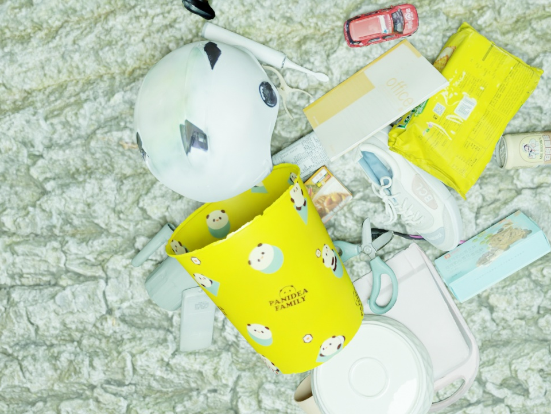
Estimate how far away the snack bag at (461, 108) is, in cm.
81.9
